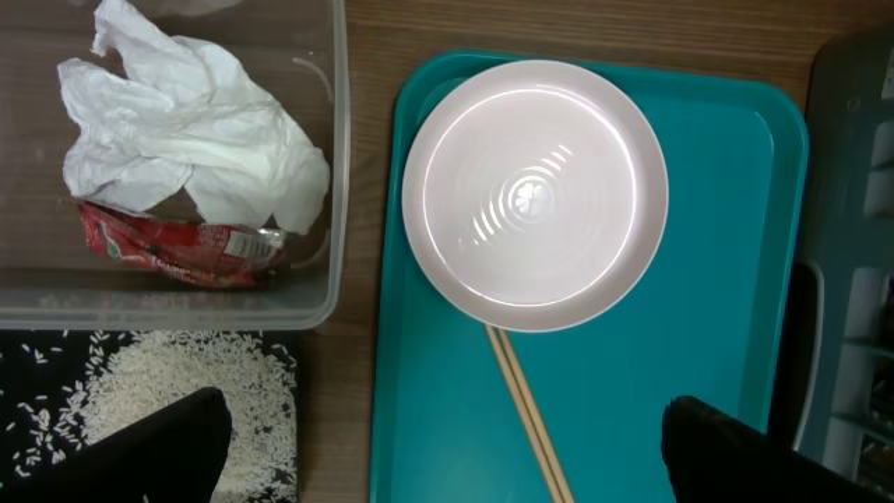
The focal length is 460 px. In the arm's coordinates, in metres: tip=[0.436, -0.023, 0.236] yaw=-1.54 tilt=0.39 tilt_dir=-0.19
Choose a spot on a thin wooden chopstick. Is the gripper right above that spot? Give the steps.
Thin wooden chopstick: pixel (528, 412)
Spot straight below the gripper: (417, 275)
Offset right in the picture ~ 0.086 m
Offset up in the picture ~ -0.108 m
Picture right, in the arm's axes = (cos(yaw), sin(yaw)) = (cos(-1.54), sin(-1.54)) = (0.031, -1.000)
Picture up, in the arm's axes = (-sin(yaw), cos(yaw)) = (1.000, 0.031)
Move = offset right * picture right + offset up * picture up = 0.086 * (0.031, -1.000) + (-0.108) * (1.000, 0.031) = (-0.105, -0.089) m
New position = tip + move = (0.436, -0.023) + (-0.105, -0.089) = (0.331, -0.112) m
Length of the move = sqrt((-0.105)**2 + (-0.089)**2) = 0.138 m
Lined up (within 0.02 m)? 0.138 >= 0.02, so no
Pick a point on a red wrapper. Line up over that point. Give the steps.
Red wrapper: pixel (213, 256)
Spot straight below the gripper: (417, 275)
Offset right in the picture ~ -0.137 m
Offset up in the picture ~ 0.015 m
Picture right, in the arm's axes = (cos(yaw), sin(yaw)) = (cos(-1.54), sin(-1.54)) = (0.031, -1.000)
Picture up, in the arm's axes = (-sin(yaw), cos(yaw)) = (1.000, 0.031)
Move = offset right * picture right + offset up * picture up = -0.137 * (0.031, -1.000) + 0.015 * (1.000, 0.031) = (0.011, 0.137) m
New position = tip + move = (0.436, -0.023) + (0.011, 0.137) = (0.447, 0.114) m
Length of the move = sqrt(0.011**2 + 0.137**2) = 0.137 m
Lined up before moving (within 0.02 m)? 0.137 >= 0.02, so no
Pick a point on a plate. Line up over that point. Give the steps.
Plate: pixel (535, 175)
Spot straight below the gripper: (417, 275)
Offset right in the picture ~ 0.085 m
Offset up in the picture ~ 0.072 m
Picture right, in the arm's axes = (cos(yaw), sin(yaw)) = (cos(-1.54), sin(-1.54)) = (0.031, -1.000)
Picture up, in the arm's axes = (-sin(yaw), cos(yaw)) = (1.000, 0.031)
Move = offset right * picture right + offset up * picture up = 0.085 * (0.031, -1.000) + 0.072 * (1.000, 0.031) = (0.075, -0.083) m
New position = tip + move = (0.436, -0.023) + (0.075, -0.083) = (0.511, -0.106) m
Length of the move = sqrt(0.075**2 + (-0.083)**2) = 0.112 m
Lined up before moving (within 0.02 m)? 0.112 >= 0.02, so no
